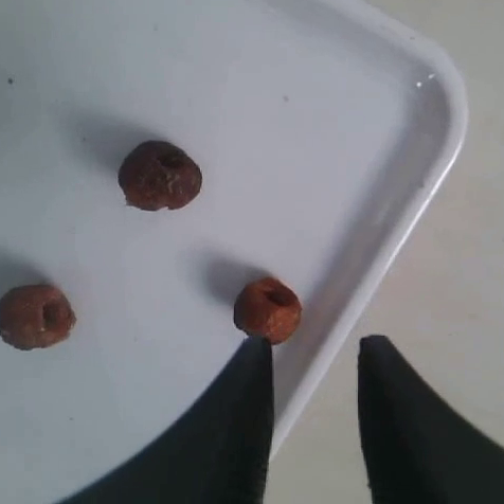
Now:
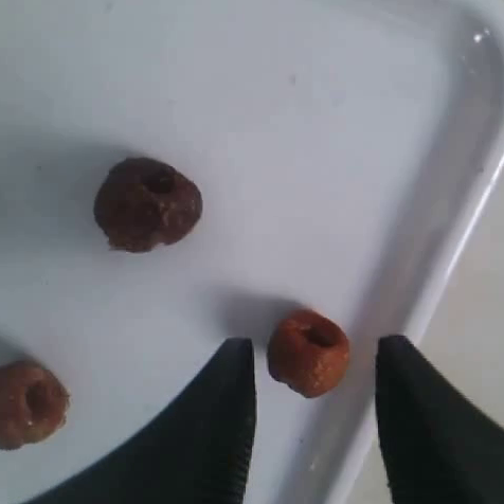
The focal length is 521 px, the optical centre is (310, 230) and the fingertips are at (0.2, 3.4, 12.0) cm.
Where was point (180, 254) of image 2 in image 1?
[180, 219]
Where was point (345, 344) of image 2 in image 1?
[297, 307]
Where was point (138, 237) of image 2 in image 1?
[148, 199]
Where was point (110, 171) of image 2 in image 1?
[135, 147]
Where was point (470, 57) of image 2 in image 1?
[421, 96]
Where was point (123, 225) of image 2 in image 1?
[138, 187]
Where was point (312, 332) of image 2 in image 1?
[272, 294]
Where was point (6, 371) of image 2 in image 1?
[31, 288]
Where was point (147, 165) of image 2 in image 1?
[164, 147]
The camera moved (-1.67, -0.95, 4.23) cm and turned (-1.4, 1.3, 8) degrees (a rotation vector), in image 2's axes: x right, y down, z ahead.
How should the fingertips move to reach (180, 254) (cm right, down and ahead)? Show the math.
Same point in image 1: (180, 219)
Lens distortion: small
Corrected for the turn = (180, 219) rotated by (1.4, -1.3, -8) degrees = (166, 225)
Parallax in y = 225 - 254 = -29 px
Pixels from centre = 225 - 230 = -5 px
Depth = (focal length * move down - pixels from centre * move ahead) / parallax = (521 * (-0.95) - (-5) * 4.23) / (-29) = (-494.95 - (-21.15)) / (-29) = -473.8 / (-29) = 16.3 cm
Right of the camera = (x - centre x) * depth / focal length = (180 - 310) * 16.3 / 521 = -4.1 cm
Down from the camera = (y - centre y) * depth / focal length = (254 - 230) * 16.3 / 521 = 0.8 cm
From the fingertips = (right, down, depth) - fingertips = (-4.1, 0.8, 16.3) - (0.2, 3.4, 12.0) = (-4.3, -2.6, 4.3) cm
Between the fingers? no
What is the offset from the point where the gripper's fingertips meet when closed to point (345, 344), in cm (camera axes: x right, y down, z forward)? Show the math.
Same point in image 1: (297, 307)
Lens distortion: small
Corrected for the turn = (297, 307) rotated by (1.4, -1.3, -8) degrees = (295, 296)
Parallax in x = 295 - 345 = -50 px
Pixels from centre = 295 - 310 = -15 px
Depth = (focal length * move right - pixels from centre * move ahead) / parallax = (521 * (-1.67) - (-15) * 4.23) / (-50) = (-870.07 - (-63.45)) / (-50) = -806.62 / (-50) = 16.1 cm
Right of the camera = (x - centre x) * depth / focal length = (345 - 310) * 16.1 / 521 = 1.1 cm
Down from the camera = (y - centre y) * depth / focal length = (344 - 230) * 16.1 / 521 = 3.5 cm
From the fingertips = (right, down, depth) - fingertips = (1.1, 3.5, 16.1) - (0.2, 3.4, 12.0) = (0.9, 0.1, 4.1) cm
Between the fingers? no
